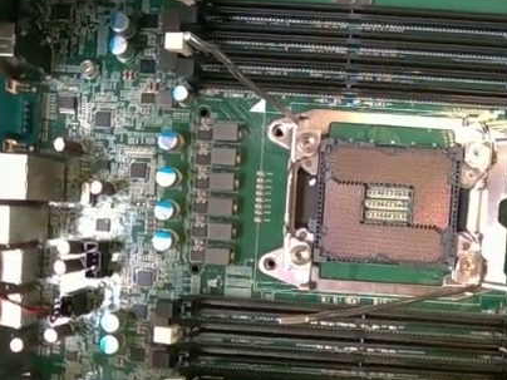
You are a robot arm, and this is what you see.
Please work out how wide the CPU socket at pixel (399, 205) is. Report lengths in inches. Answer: 3.4in
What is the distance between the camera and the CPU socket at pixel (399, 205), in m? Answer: 0.208m
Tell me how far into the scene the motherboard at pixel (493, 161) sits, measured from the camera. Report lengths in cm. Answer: 20.2cm
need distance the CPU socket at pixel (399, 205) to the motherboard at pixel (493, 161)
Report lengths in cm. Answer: 4.2cm
